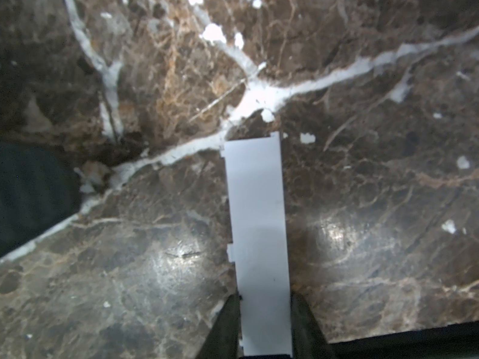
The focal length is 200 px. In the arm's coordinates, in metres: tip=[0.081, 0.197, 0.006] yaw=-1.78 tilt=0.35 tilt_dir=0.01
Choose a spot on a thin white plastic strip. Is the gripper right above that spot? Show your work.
Thin white plastic strip: pixel (258, 251)
Going straight down, the gripper lands at: (266, 297)
Error right in the picture ≈ -0.003 m
Error up in the picture ≈ 0.021 m
Picture right, in the arm's axes = (cos(yaw), sin(yaw)) = (cos(-1.78), sin(-1.78)) = (-0.208, -0.978)
Picture up, in the arm's axes = (-sin(yaw), cos(yaw)) = (0.978, -0.208)
Move = error right × picture right + error up × picture up = -0.003 × (-0.208, -0.978) + 0.021 × (0.978, -0.208) = (0.021, -0.001) m
Target = tip + move = (0.081, 0.197) + (0.021, -0.001) = (0.102, 0.196) m
Length of the move = √(0.021² + (-0.001)²) = 0.021 m
Lined up (within 0.02 m)? 0.021 ≥ 0.02, so no
